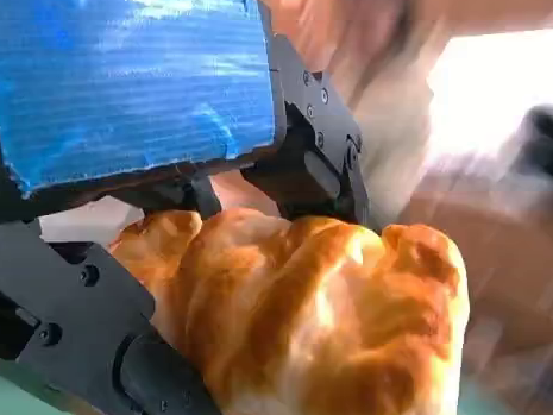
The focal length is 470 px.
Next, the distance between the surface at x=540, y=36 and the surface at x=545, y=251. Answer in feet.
around 2.7 feet
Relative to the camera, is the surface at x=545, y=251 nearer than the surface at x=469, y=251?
yes
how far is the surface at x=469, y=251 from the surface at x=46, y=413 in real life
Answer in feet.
around 6.2 feet
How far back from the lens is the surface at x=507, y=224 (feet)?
around 6.1 feet
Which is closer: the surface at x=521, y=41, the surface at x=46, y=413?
the surface at x=46, y=413
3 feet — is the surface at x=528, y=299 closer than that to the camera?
no
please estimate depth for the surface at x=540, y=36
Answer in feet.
around 5.9 feet
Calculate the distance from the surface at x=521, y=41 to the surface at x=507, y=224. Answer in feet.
around 2.4 feet
